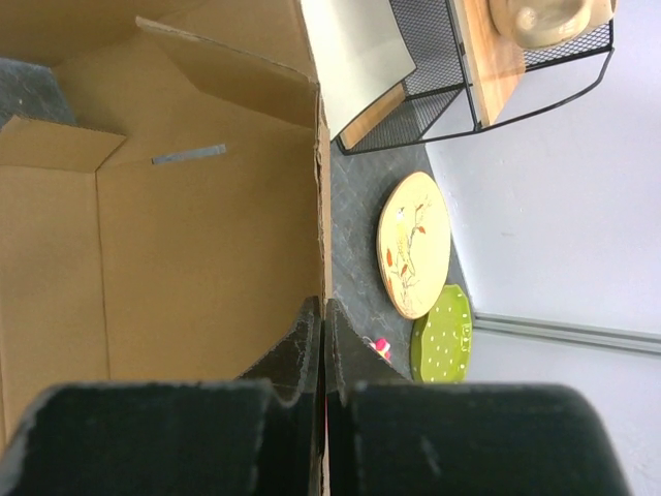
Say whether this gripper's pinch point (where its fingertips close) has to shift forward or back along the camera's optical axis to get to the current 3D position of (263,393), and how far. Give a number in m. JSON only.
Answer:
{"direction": "back", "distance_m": 0.114}

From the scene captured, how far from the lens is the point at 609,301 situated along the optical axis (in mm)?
657

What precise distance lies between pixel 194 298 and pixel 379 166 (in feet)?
1.158

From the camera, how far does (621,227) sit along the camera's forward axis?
575mm

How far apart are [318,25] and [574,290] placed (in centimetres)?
59.3

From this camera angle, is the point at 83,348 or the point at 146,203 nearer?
the point at 146,203

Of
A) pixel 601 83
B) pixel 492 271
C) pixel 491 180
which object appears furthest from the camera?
pixel 492 271

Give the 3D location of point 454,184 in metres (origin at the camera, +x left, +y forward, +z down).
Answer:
(-0.213, 0.679, -0.108)

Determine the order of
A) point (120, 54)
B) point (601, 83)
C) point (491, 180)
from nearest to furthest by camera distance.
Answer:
point (120, 54)
point (601, 83)
point (491, 180)

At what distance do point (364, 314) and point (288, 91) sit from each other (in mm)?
379

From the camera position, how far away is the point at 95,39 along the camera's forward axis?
0.208m

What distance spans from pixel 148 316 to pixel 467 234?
60.3 cm

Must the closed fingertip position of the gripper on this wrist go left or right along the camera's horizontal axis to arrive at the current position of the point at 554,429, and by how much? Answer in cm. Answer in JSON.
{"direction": "right", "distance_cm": 1.9}

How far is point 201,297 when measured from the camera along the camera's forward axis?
0.231 m

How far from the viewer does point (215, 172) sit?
21.5cm

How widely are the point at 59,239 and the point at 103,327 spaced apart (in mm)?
65

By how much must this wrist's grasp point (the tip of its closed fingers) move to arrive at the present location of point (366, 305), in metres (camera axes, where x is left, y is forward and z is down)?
(-0.049, 0.360, 0.050)

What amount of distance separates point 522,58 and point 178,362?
45.6 cm

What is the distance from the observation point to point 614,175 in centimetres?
53.7

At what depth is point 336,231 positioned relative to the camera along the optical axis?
0.460 m

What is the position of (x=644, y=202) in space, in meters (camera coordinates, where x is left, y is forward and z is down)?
(-0.426, 0.538, -0.063)

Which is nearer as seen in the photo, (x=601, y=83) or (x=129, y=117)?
(x=129, y=117)

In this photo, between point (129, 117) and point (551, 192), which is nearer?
point (129, 117)

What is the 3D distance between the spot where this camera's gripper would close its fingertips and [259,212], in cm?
7.7

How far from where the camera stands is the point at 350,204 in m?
0.480

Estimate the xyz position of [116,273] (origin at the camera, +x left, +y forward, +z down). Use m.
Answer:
(0.139, 0.263, 0.016)

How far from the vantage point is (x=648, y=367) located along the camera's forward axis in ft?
2.085
